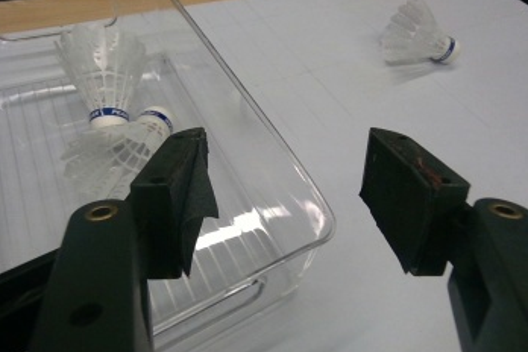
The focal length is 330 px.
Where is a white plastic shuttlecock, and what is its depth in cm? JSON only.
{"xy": [108, 155], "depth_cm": 21.9}
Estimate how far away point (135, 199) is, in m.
0.077
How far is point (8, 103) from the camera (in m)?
0.258
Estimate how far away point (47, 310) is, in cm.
5.2
